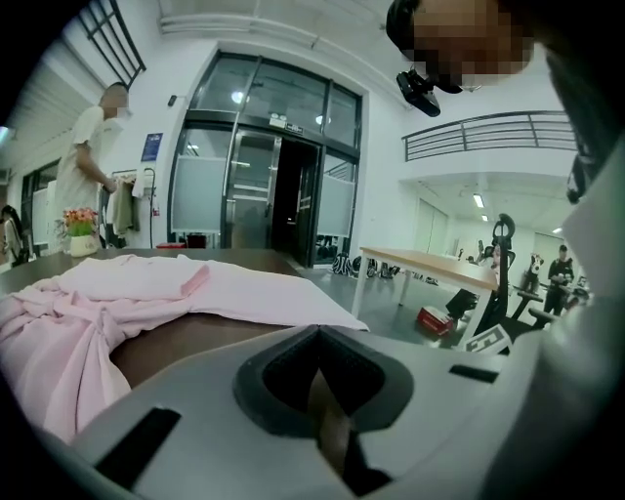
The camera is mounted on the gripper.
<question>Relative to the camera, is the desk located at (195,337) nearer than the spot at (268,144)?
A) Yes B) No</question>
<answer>A) Yes</answer>
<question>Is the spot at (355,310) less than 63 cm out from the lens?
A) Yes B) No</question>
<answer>B) No</answer>
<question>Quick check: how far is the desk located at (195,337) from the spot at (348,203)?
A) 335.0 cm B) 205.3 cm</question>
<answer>A) 335.0 cm</answer>
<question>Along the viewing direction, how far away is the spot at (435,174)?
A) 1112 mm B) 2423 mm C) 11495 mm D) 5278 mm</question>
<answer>B) 2423 mm</answer>
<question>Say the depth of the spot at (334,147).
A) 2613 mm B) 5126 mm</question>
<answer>A) 2613 mm</answer>
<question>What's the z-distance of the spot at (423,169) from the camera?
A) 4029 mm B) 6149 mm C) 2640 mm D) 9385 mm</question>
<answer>C) 2640 mm</answer>
